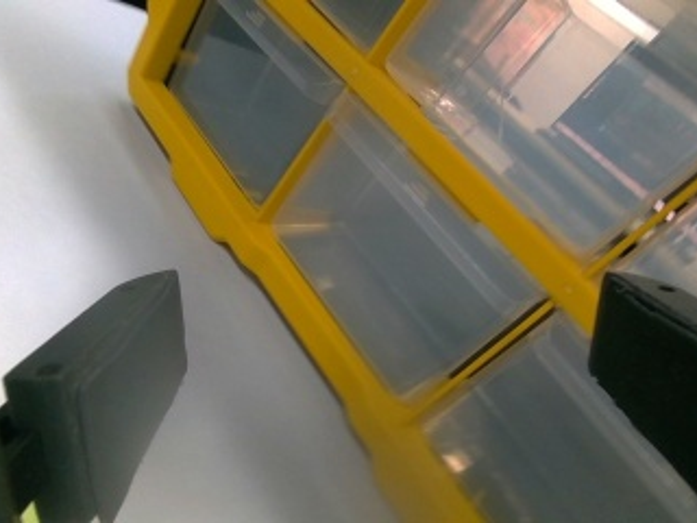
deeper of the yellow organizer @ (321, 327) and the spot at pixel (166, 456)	yellow organizer @ (321, 327)
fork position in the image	No fork visible
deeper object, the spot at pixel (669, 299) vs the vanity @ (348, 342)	No vanity in view
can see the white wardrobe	No
